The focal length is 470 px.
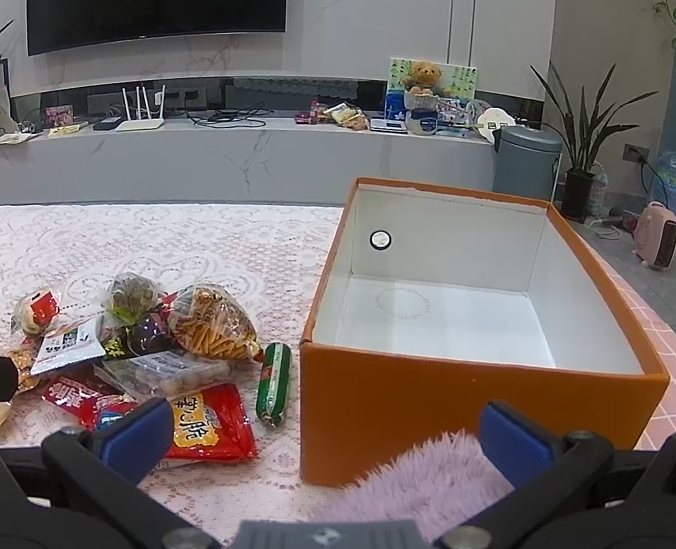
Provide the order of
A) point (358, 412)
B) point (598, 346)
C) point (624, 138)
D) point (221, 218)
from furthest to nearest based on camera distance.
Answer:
point (624, 138)
point (221, 218)
point (598, 346)
point (358, 412)

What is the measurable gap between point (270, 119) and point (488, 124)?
929 mm

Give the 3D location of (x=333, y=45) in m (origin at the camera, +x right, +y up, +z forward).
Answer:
(-0.015, 0.991, 1.897)

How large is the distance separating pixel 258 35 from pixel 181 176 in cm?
69.7

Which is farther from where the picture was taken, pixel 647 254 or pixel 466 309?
pixel 647 254

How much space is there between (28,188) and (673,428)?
2.346m

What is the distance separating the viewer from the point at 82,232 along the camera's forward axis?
2.079ft

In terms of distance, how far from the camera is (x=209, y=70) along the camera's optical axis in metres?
1.925

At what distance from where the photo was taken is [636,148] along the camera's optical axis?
2.124 metres

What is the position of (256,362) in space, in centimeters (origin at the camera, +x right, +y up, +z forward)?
(-7.0, -7.6, 40.3)

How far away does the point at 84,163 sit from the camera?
1813 millimetres

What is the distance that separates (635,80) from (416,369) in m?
2.489

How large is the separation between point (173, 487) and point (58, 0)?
221.8 centimetres

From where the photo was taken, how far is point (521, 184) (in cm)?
173.4

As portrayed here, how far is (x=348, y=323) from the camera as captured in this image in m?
0.467

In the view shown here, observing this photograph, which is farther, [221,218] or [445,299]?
[221,218]

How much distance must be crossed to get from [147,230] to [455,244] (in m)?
0.426

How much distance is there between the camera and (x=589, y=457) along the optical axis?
7.7 centimetres

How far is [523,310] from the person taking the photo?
504mm

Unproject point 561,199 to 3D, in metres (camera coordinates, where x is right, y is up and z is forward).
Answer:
(1.056, 0.360, 2.065)

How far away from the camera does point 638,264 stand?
1.684m

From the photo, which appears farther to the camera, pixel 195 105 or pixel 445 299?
pixel 195 105

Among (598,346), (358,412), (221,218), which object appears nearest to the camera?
(358,412)
